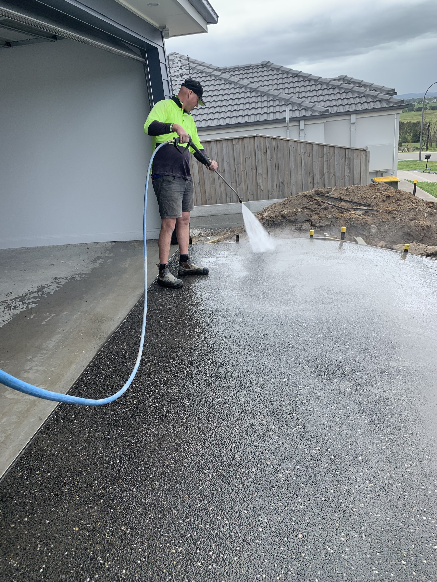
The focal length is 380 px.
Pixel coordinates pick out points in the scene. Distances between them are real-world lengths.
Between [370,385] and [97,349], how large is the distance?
1.93m

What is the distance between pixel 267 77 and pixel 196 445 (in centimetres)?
1460

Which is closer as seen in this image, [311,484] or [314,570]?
[314,570]

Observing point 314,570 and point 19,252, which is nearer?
point 314,570

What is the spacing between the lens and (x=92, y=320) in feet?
11.2

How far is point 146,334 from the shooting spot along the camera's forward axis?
312cm

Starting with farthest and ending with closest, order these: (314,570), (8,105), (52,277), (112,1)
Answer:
(8,105)
(52,277)
(112,1)
(314,570)

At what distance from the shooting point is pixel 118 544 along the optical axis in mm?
1439

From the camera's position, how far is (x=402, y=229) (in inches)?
215

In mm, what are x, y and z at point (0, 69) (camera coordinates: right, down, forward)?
(-3028, -3093, 5352)

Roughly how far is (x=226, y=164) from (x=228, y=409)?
6.20m

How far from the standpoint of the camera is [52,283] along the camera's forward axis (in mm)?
4426

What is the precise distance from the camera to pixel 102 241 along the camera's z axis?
20.4 feet

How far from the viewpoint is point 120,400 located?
2305mm

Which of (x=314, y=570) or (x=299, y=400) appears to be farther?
(x=299, y=400)

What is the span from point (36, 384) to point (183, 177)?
7.93 ft

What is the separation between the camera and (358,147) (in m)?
11.0

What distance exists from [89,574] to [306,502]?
0.84m

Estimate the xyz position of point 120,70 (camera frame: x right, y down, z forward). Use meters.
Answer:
(-1.36, -3.06, 5.34)

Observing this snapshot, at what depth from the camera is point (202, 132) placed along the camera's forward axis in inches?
468

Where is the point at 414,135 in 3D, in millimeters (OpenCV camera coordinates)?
(23805, -18912, 46656)

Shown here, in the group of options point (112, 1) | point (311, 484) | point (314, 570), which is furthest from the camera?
point (112, 1)

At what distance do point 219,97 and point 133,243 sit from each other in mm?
8656
